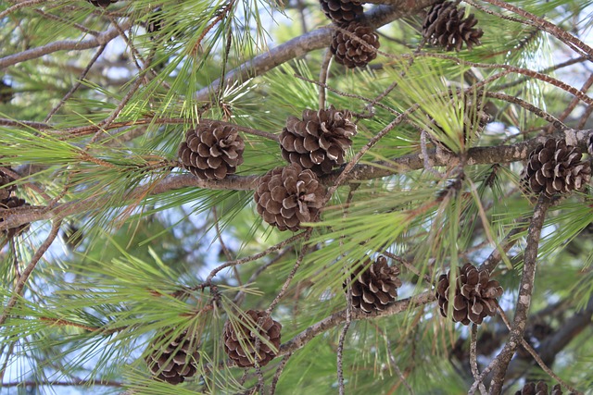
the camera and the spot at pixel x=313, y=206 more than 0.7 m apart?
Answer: yes
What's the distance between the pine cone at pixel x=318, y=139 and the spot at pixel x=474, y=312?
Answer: 0.202 m
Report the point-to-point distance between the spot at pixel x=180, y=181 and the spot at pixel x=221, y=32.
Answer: 0.149 m
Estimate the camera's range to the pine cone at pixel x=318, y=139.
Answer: 0.871 m
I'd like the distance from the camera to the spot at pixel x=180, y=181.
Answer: 0.952 m
